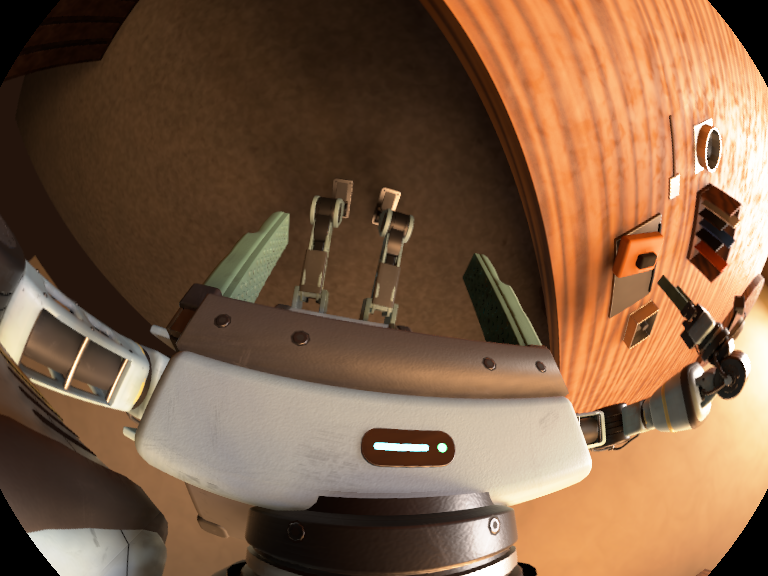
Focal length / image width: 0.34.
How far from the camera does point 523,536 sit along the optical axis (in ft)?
4.780

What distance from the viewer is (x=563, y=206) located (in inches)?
13.39

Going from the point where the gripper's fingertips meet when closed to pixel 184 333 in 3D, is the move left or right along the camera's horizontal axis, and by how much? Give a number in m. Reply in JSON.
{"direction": "left", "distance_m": 0.047}

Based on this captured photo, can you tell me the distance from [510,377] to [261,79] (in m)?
1.335

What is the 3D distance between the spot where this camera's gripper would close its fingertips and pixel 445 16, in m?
0.341

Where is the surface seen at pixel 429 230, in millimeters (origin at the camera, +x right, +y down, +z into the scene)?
(234, -296, 1307)

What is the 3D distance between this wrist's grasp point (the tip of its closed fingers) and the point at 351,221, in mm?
1177

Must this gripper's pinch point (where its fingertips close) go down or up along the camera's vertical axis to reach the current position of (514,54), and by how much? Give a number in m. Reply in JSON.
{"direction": "up", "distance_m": 0.273}

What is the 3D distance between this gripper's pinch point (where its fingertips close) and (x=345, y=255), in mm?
1275

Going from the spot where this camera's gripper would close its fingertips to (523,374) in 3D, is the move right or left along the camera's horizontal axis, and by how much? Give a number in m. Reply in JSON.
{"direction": "right", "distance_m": 0.042}

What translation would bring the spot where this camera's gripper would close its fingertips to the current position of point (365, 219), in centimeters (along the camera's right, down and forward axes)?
(-9.1, -31.7, 111.8)

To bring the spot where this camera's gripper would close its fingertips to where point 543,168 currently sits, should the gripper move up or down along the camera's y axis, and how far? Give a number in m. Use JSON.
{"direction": "up", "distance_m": 0.151}

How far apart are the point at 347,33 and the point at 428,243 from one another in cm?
111.2

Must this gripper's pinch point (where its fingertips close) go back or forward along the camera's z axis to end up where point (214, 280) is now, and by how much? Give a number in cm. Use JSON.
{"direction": "back", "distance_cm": 6.9}

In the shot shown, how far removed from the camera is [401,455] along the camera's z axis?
0.041 meters

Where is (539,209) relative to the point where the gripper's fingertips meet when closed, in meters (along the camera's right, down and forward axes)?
(0.247, -0.099, 0.198)

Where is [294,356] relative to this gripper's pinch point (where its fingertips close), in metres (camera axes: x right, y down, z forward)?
(-0.019, 0.040, -0.096)

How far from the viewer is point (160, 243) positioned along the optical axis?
1.292 metres

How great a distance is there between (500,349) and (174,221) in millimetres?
1795

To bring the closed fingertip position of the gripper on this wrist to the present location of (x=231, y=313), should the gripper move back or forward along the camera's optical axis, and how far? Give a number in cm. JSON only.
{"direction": "back", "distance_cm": 9.2}
